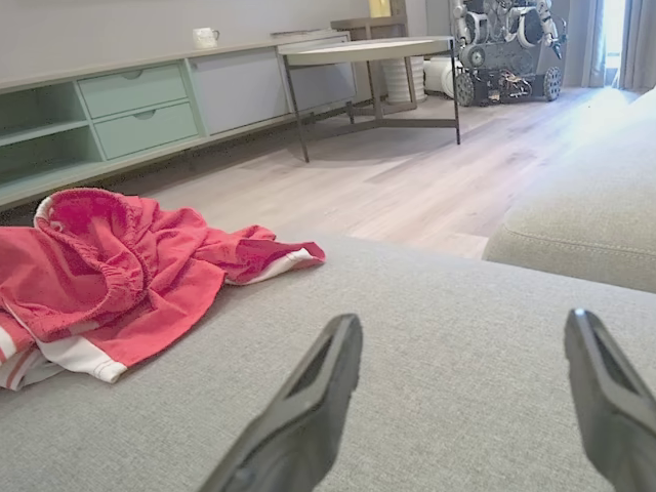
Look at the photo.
is the spot at pixel (328, 221) behind the garment at (87, 289) depth-wise
yes
Depth to the spot at pixel (397, 93), please. I need it in feet. Tell me briefly.
I'd estimate 11.2 feet.
If I'm looking through this camera, how far away is the spot at pixel (80, 64) in feet? Tell me briefly.
Estimated at 7.8 feet.
